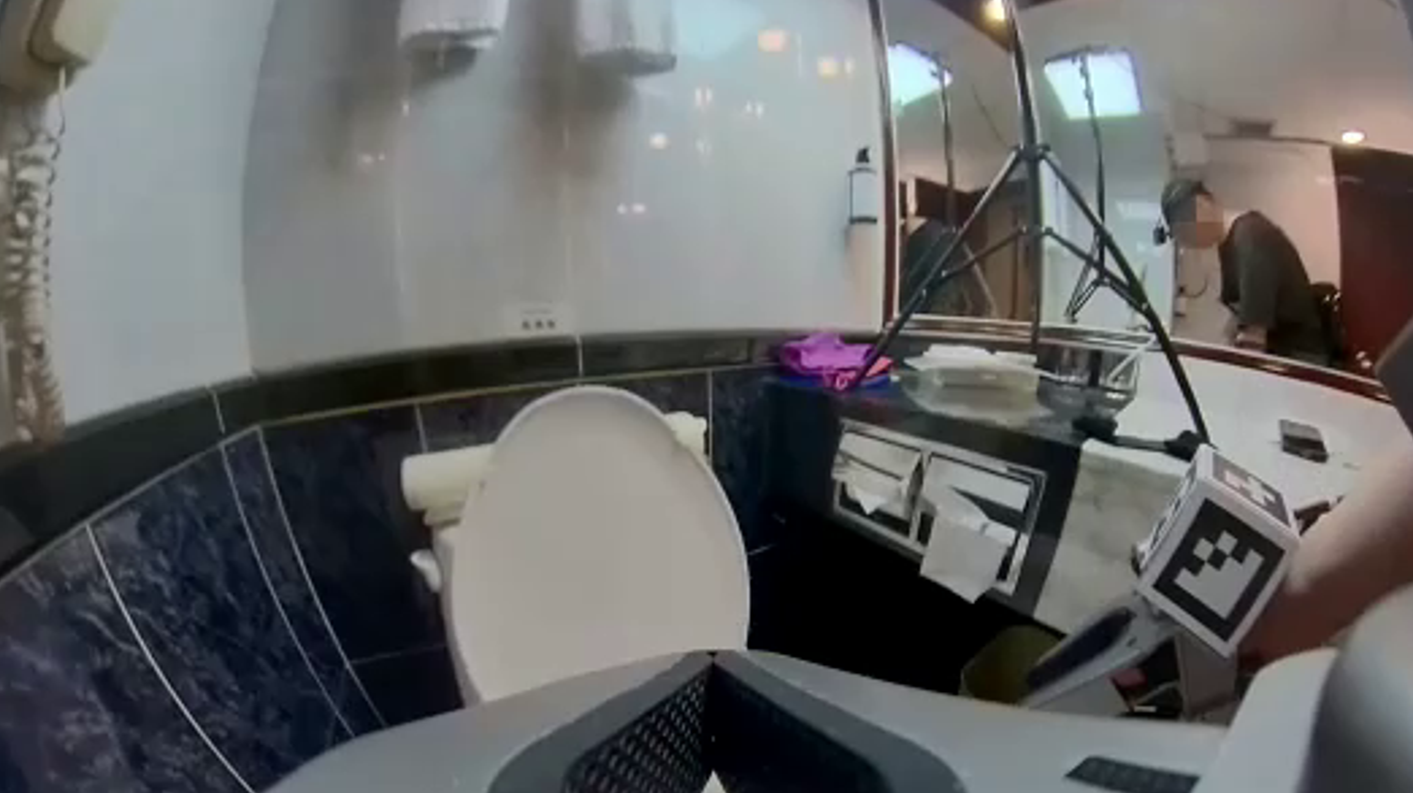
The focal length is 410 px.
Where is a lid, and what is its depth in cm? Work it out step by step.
Position in the image: (596, 539)
Edges: (457, 559), (727, 503)
Size in pixels = sqrt((727 - 457)^2 + (559 - 503)^2) = 276 px
Physical size: about 31.4 cm
Depth = focal length * physical size / size in pixels = 410 * 31.4 / 276 = 46.6 cm
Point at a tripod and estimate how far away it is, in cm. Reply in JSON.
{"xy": [1029, 155], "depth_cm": 47.5}
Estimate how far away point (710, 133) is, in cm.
59.9
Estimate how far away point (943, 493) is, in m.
0.498
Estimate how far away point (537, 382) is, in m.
0.572
